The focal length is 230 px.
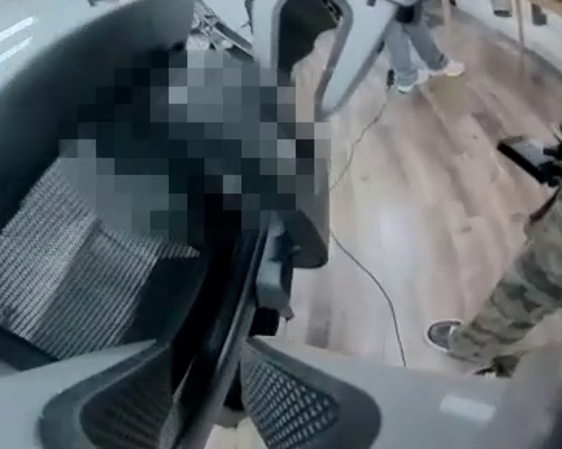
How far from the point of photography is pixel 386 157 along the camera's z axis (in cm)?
131.1

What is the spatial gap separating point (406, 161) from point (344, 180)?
34.5cm

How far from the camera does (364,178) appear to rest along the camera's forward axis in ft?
4.24

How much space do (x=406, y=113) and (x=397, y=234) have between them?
2.874 ft

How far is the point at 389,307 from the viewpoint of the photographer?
0.89 meters

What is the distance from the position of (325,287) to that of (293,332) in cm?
23.8

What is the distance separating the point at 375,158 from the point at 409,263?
25.37 inches

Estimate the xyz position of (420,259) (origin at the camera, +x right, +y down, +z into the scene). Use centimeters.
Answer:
(57.2, 13.5, 94.7)

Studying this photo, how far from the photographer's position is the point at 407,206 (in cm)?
110.0

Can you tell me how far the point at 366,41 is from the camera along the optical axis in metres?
0.13

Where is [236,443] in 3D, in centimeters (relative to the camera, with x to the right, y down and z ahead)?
(-11.5, 88.3, 72.7)

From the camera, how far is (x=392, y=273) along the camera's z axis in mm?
963

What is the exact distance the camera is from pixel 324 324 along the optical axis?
94.3 cm

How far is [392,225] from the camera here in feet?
3.54

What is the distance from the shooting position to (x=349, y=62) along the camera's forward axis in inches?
5.64

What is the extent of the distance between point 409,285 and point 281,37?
972mm

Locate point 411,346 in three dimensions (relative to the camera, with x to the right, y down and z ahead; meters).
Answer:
(0.482, 0.416, 0.780)

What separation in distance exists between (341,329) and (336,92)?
92.5 centimetres
